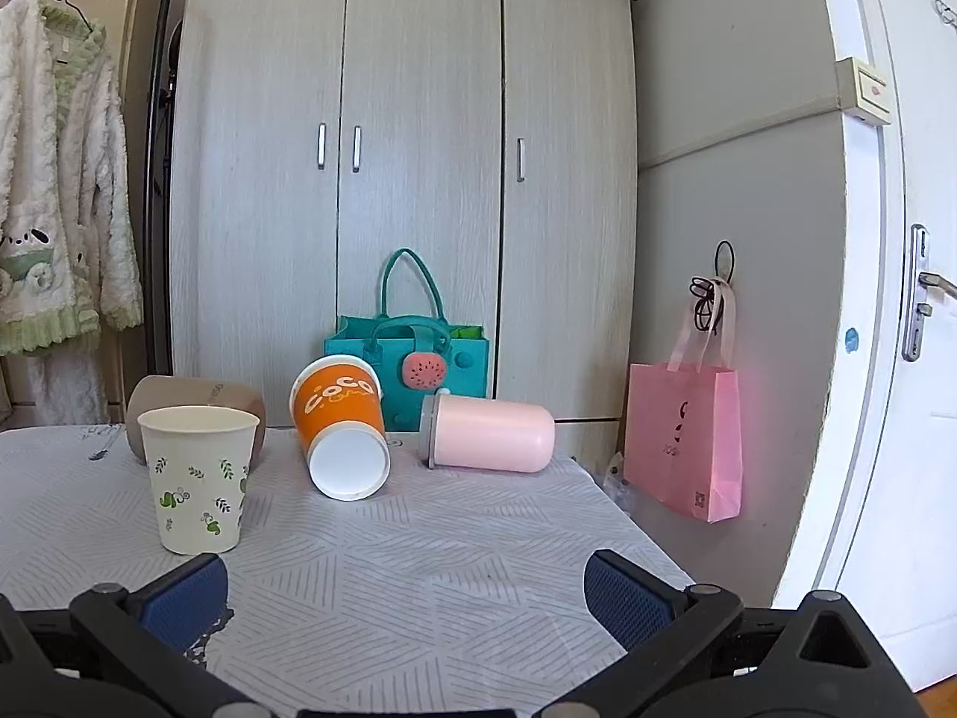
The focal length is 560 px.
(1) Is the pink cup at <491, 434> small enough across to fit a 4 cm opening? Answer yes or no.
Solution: No
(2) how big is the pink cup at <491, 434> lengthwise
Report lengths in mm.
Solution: 118 mm
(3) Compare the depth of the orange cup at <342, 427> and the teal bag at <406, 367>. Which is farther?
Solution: The teal bag
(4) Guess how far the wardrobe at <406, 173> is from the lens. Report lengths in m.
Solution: 1.09 m
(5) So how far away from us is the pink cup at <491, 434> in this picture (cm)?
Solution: 47 cm
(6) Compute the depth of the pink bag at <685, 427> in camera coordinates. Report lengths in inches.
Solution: 37 in
